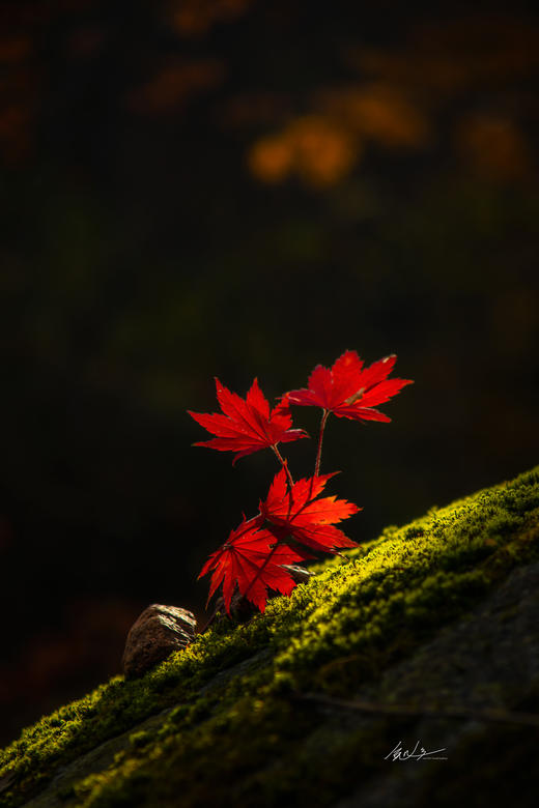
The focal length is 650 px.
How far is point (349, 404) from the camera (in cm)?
28.1
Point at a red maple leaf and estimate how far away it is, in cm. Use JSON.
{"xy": [350, 387], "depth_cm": 27.9}
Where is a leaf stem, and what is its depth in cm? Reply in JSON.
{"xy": [320, 442], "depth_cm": 30.3}
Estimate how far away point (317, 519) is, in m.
0.287
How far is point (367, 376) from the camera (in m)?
0.281
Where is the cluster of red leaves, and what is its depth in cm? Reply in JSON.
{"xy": [289, 498], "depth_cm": 27.8}
